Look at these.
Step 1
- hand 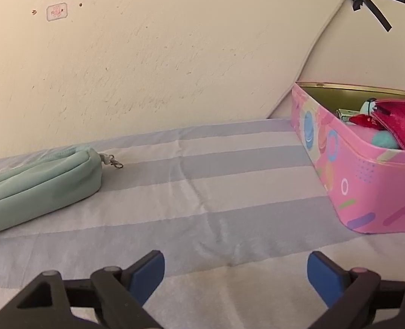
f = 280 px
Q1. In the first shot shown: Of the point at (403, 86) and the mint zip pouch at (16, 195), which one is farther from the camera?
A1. point at (403, 86)

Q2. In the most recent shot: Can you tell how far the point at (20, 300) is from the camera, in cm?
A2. 6.8

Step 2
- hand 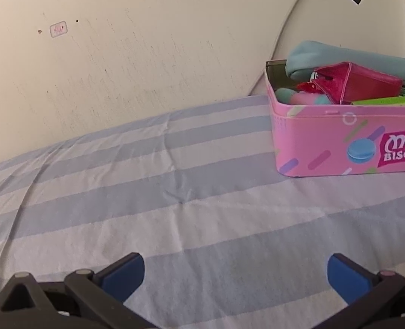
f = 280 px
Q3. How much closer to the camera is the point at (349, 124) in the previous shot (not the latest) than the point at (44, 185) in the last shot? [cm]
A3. 8.1

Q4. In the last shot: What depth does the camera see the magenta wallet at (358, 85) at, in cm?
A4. 24.5

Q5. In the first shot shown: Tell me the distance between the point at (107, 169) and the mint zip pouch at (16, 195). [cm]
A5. 11.8

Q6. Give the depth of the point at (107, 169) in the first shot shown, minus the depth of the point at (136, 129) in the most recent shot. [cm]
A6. -14.8

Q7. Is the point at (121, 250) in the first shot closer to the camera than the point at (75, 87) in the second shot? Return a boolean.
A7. True

